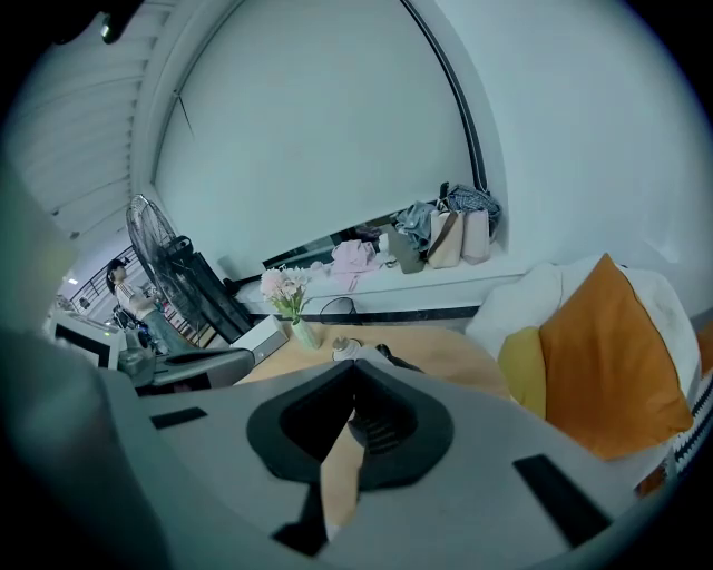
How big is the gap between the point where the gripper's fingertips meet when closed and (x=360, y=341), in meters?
0.40

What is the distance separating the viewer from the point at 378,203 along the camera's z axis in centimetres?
81.4

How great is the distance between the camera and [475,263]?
609mm

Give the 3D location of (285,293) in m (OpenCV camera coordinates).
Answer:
(-0.192, 0.025, 0.420)

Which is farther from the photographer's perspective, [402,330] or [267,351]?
[267,351]

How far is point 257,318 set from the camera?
5.555ft

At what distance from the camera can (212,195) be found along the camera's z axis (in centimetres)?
102.5

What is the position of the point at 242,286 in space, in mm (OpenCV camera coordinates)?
(-1351, 31, 1722)

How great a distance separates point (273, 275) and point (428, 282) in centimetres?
63.0

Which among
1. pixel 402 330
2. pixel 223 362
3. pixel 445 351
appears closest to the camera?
pixel 223 362

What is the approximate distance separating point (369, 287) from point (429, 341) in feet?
1.73

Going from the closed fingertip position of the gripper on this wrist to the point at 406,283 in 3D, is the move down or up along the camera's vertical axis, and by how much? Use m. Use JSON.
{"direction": "up", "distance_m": 0.056}

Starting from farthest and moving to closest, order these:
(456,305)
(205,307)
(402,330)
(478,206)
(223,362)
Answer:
(205,307)
(456,305)
(478,206)
(402,330)
(223,362)

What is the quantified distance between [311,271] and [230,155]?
3.291ft

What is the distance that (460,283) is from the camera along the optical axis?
2.260 ft

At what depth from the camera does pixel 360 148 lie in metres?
0.66

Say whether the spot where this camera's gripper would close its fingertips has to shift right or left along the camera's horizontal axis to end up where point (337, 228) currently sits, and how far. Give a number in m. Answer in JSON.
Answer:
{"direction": "left", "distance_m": 0.124}

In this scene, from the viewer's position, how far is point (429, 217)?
0.60 m

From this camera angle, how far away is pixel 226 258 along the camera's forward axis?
4.798ft

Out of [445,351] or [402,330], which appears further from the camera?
[402,330]

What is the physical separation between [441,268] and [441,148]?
541 mm

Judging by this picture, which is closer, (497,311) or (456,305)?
(497,311)

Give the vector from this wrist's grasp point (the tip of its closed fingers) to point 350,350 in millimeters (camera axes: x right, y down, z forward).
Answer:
(-15, 113, 298)

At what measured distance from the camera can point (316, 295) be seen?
3.497ft

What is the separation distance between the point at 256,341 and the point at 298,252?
0.95m

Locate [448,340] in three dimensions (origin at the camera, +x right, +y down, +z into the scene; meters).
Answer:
(0.214, 0.135, 0.365)

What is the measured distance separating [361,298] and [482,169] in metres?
0.88
